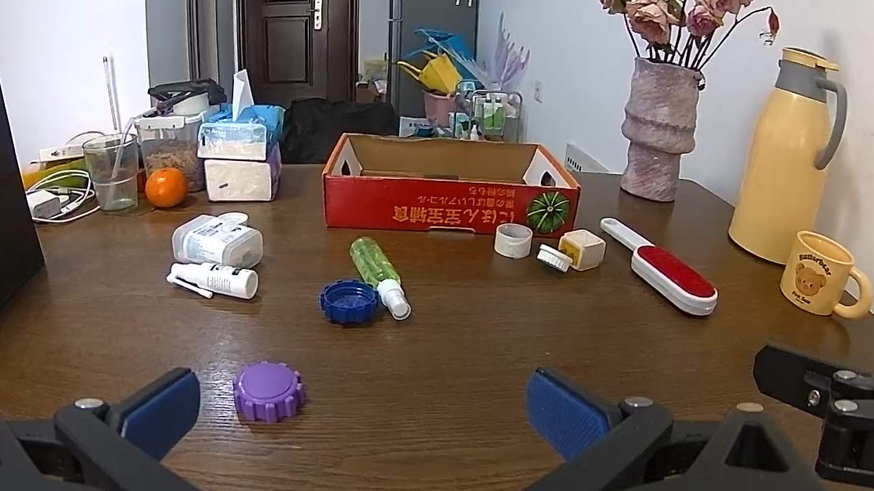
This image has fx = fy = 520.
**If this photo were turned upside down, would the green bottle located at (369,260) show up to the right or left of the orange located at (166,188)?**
left

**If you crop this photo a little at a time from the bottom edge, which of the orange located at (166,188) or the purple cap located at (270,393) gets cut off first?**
the purple cap

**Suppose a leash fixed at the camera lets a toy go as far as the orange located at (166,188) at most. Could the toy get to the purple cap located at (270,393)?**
yes

